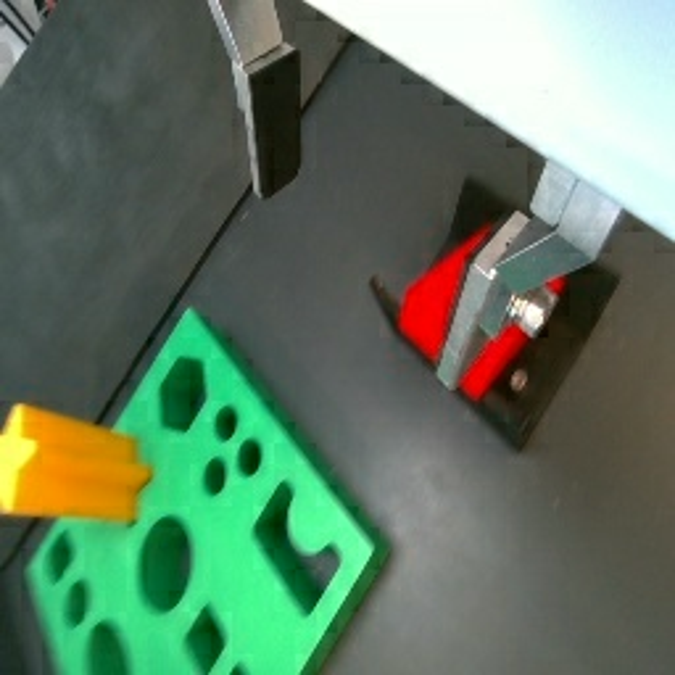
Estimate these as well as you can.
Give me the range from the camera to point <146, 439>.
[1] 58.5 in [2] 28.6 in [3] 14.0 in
[3] 14.0 in
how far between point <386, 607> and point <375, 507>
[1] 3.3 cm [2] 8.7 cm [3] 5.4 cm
[3] 5.4 cm
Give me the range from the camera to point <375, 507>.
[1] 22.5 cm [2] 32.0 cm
[2] 32.0 cm
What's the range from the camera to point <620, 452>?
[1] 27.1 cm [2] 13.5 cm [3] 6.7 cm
[1] 27.1 cm
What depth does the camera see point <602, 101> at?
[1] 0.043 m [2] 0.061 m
[2] 0.061 m
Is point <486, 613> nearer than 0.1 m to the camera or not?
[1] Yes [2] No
[2] No
